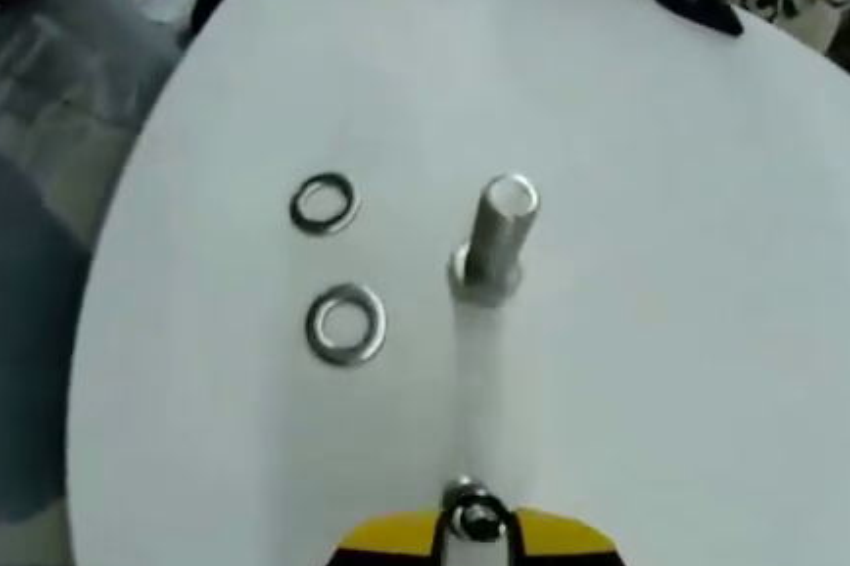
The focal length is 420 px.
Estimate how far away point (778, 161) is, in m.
0.235
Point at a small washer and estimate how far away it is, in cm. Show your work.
Position in the image: (345, 294)
Endpoints: (345, 284), (345, 365)
Apparent size = 365 - 284 = 81 px
Actual size ≈ 3.6 cm
Depth = focal length * actual size / apparent size = 420 * 3.6 / 81 = 18.7 cm
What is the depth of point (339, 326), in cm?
17.4
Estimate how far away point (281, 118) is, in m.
0.202
